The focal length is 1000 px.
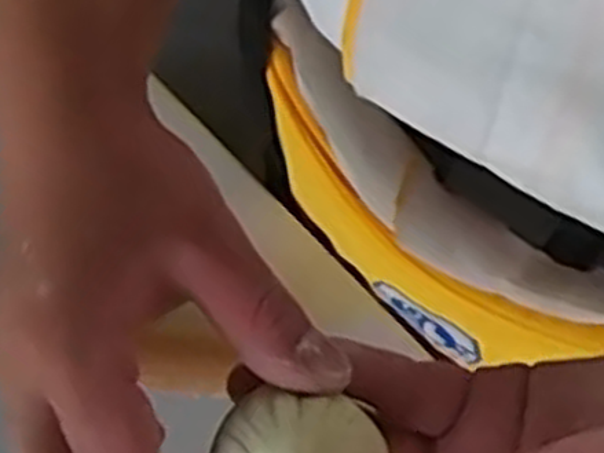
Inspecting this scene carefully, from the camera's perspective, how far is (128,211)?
263 millimetres

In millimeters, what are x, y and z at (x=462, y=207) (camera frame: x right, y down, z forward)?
(52, -7, 333)

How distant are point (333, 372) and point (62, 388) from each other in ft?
0.228

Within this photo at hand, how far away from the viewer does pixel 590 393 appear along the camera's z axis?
0.285 m

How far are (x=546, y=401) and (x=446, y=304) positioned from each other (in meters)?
0.125

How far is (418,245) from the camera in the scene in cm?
36.0

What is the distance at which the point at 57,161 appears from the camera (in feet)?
0.879

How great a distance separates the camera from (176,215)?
0.268m

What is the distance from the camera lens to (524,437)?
282 mm

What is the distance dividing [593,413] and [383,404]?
0.056 metres

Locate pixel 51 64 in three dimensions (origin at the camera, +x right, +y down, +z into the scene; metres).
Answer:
(-0.074, -0.048, 0.288)

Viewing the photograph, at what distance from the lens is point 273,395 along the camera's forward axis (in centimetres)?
26.5

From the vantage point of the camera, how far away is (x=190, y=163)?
0.906ft

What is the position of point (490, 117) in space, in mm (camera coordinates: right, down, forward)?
(44, -26, 242)

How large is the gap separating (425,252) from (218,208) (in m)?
0.111

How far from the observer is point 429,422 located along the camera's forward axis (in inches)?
11.58
